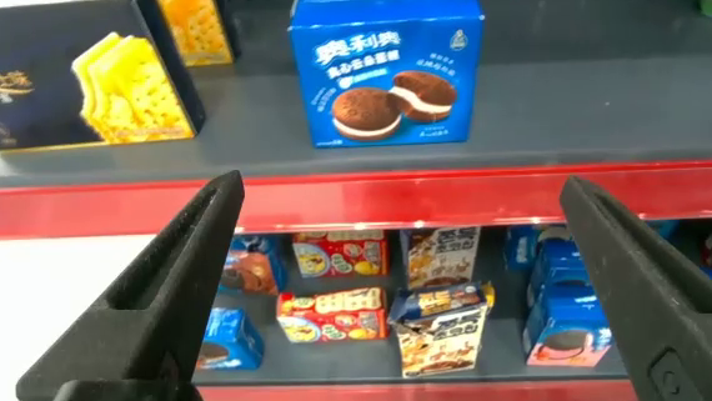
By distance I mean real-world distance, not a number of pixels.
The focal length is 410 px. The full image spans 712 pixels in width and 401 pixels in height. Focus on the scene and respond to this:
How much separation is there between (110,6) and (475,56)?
0.769 feet

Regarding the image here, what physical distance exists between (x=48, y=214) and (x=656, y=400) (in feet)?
1.277

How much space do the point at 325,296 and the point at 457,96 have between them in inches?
15.91

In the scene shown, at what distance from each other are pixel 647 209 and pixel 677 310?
25.3 centimetres

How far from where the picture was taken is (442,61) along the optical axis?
252mm

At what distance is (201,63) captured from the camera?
409 mm

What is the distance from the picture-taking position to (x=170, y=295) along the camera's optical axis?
0.269 feet

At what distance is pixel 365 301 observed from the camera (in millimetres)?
586

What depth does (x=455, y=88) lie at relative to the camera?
0.266m

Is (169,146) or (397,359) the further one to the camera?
(397,359)

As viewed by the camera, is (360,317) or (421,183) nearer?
(421,183)

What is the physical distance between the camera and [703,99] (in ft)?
0.988

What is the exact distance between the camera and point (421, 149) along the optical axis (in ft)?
0.960

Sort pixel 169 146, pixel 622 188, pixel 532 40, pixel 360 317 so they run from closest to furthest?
1. pixel 622 188
2. pixel 169 146
3. pixel 532 40
4. pixel 360 317

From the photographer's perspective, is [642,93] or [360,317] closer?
[642,93]

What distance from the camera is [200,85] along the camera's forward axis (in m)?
0.383

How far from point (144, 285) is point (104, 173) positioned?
0.269 m

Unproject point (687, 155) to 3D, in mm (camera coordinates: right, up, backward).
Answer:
(226, 31, -268)

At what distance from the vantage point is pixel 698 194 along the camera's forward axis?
0.273m

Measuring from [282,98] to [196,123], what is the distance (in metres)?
0.074

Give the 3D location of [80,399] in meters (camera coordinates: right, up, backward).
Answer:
(-0.041, -0.030, -0.061)

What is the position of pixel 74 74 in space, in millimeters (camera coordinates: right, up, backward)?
(-200, 90, -296)

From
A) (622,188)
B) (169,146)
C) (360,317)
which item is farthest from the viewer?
(360,317)
